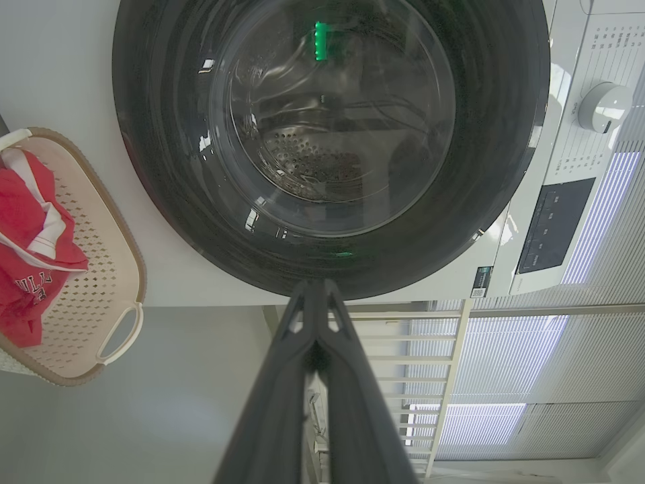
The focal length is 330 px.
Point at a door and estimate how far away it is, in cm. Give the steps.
Location: (488, 167)
Edge pixels: (128, 149), (527, 149)
Span in pixels = 527 - 128 = 399 px
Actual span ~ 49.1 cm
Distance from the camera = focal length * actual span / span in pixels = 330 * 49.1 / 399 = 40.6 cm
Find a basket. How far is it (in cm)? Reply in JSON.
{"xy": [106, 201], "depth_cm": 49.2}
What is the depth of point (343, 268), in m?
0.50
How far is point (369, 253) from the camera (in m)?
0.49
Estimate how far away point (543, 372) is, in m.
2.02
